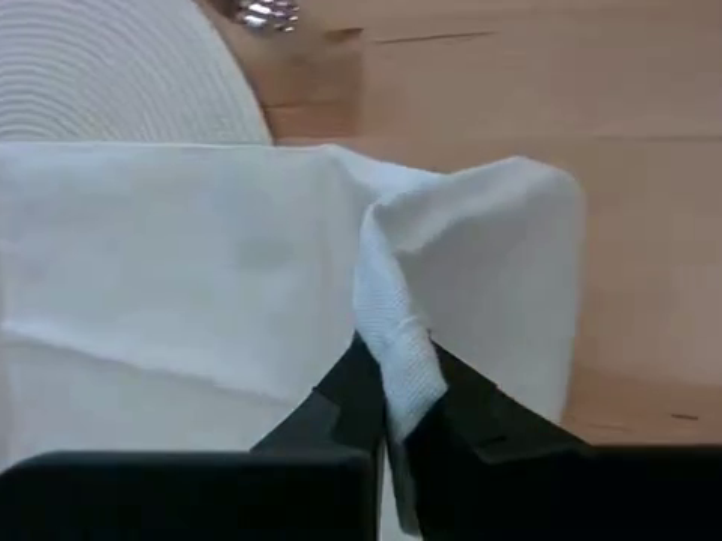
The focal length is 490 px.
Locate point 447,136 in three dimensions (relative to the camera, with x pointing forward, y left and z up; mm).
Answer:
(202, -36, 55)

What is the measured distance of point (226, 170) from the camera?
238 millimetres

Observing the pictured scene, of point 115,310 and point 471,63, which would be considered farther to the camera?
point 115,310

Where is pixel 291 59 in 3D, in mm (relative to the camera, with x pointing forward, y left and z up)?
(221, 32, 96)

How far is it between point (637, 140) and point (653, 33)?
3.7 cm

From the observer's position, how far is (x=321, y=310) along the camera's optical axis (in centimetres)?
23.1

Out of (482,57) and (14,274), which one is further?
(14,274)

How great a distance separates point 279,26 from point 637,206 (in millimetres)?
169

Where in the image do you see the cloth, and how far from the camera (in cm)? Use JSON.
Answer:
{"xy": [394, 353], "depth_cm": 8.7}

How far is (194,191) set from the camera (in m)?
0.25

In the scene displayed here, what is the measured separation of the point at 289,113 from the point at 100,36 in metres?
0.12

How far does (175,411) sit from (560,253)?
21.3cm

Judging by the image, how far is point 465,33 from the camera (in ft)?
0.64

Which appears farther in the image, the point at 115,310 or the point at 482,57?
the point at 115,310

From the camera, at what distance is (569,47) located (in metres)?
0.18

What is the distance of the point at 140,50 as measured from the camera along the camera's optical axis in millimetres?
247

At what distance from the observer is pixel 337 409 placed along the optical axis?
68 millimetres

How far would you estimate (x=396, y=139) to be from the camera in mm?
209
